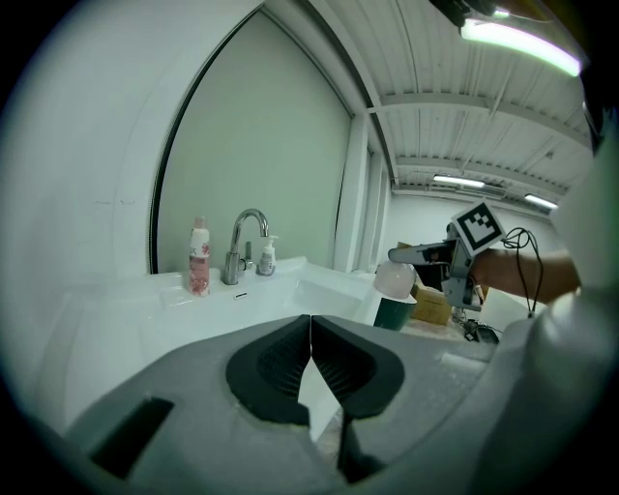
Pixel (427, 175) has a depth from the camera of 2795 millimeters.
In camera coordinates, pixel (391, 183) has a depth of 3643 millimeters.
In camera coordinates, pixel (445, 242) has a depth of 190 millimeters.
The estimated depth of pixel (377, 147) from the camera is 2014 millimeters.
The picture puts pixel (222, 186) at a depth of 516 millimeters.
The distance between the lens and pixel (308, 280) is 635 millimeters.
